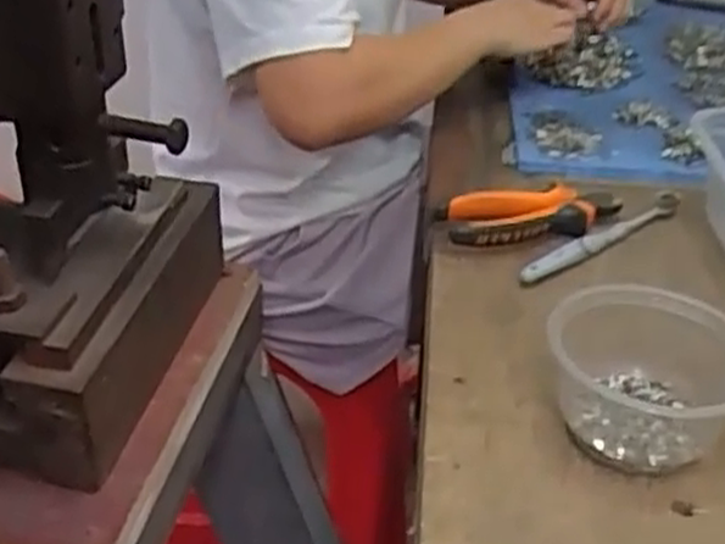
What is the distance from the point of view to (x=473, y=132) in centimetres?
86.2

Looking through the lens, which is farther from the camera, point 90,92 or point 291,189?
point 291,189

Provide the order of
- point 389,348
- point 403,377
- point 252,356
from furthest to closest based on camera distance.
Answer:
point 403,377 > point 389,348 > point 252,356

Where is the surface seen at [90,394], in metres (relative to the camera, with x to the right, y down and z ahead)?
(-0.146, 0.066, 0.509)

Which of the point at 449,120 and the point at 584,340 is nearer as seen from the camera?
the point at 584,340

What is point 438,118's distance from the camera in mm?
888

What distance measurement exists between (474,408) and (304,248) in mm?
423

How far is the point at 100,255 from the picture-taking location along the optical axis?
58.1cm

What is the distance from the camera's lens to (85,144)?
0.53 meters

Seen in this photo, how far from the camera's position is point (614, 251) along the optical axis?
0.70 meters

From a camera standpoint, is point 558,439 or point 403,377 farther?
point 403,377

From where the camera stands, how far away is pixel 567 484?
506 mm

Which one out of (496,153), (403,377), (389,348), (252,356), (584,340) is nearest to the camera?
(584,340)

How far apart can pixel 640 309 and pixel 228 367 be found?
0.28m

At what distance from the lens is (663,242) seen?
2.321 ft

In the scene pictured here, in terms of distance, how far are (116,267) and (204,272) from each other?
14.7cm

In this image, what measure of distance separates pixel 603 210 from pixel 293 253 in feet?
1.13

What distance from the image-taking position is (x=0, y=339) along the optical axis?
1.675ft

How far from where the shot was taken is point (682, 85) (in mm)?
946

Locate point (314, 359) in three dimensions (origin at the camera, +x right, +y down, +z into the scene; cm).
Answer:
(-5.2, 9.5, 102.9)

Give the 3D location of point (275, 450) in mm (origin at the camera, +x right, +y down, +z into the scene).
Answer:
(-74, 152, 805)

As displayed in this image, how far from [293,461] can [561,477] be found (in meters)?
0.36

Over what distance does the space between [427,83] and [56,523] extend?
45.0 centimetres
